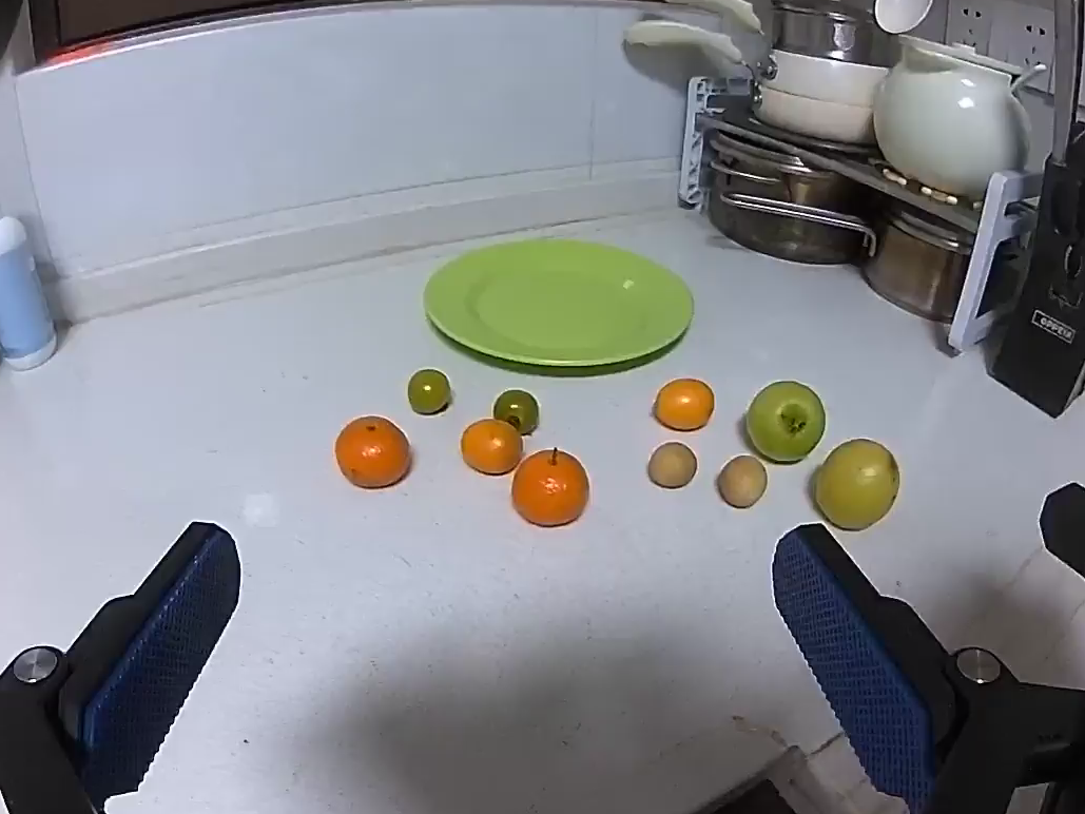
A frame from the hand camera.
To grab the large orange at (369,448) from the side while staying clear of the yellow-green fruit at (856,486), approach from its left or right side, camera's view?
left
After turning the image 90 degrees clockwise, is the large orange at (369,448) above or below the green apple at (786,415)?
above
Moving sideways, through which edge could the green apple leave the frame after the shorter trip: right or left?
right
